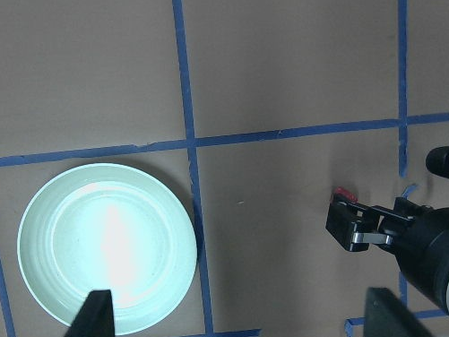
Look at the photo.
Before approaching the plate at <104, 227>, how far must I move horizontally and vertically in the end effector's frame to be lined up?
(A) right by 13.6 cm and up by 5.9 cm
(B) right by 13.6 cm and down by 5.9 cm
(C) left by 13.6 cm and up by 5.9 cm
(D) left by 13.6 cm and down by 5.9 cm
(D) left by 13.6 cm and down by 5.9 cm
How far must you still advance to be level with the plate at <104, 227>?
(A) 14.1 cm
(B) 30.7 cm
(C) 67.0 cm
(B) 30.7 cm
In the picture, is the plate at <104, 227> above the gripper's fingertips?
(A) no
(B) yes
(B) yes
